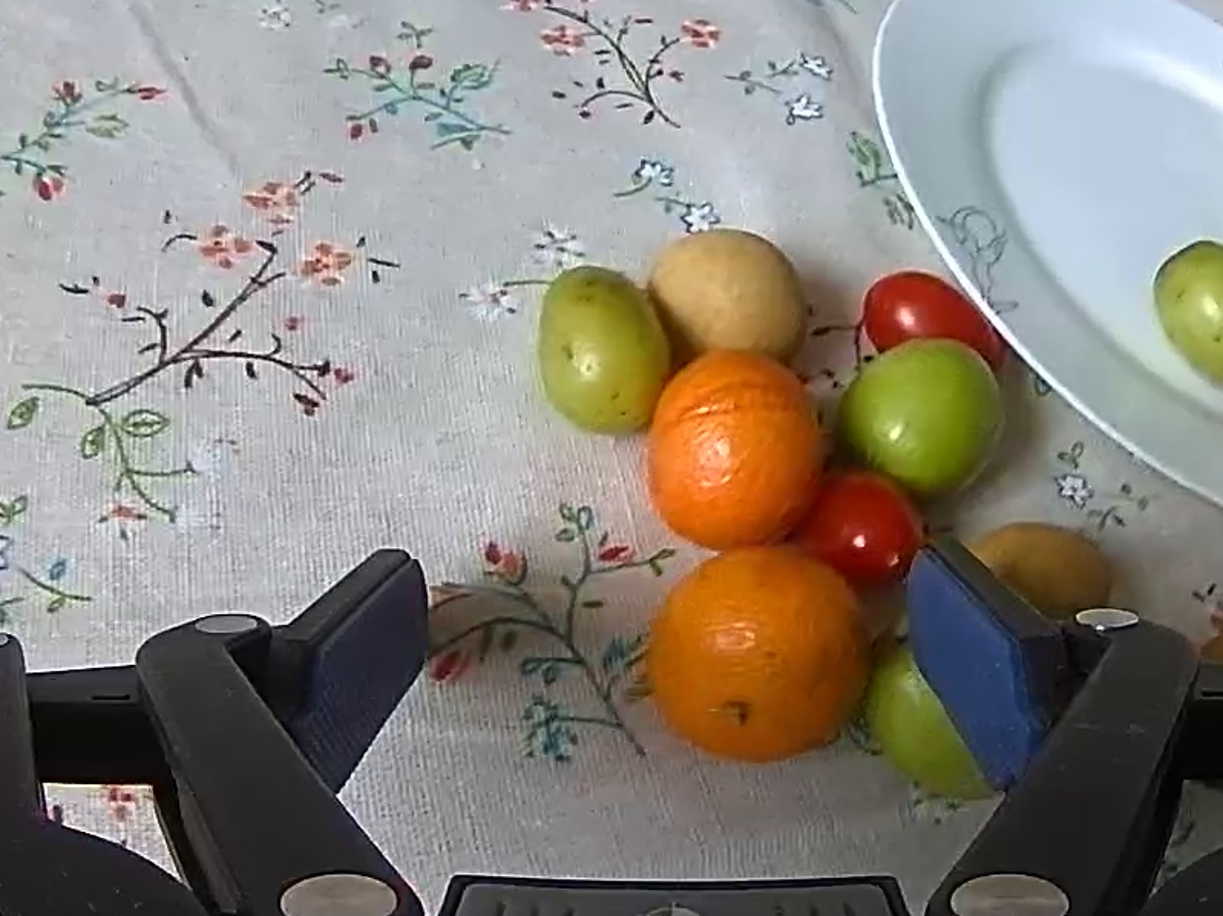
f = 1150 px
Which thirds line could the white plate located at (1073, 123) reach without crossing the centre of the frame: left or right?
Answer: right
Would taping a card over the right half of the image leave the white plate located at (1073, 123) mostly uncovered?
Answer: no
